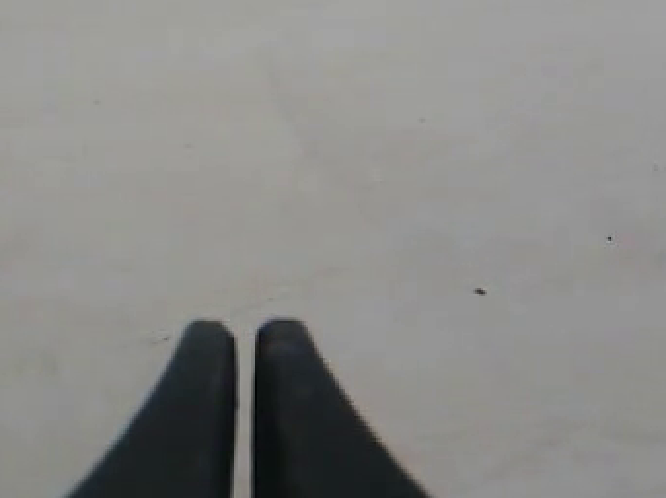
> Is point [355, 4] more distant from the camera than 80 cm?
nope
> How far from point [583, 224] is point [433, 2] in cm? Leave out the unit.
19.7
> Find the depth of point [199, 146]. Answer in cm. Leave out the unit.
43.0
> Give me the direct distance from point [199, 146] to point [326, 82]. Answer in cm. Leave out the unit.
8.0
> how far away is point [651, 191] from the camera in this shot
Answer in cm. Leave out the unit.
41.4
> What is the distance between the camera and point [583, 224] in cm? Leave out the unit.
39.7
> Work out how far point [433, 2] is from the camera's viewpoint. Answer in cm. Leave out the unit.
53.9
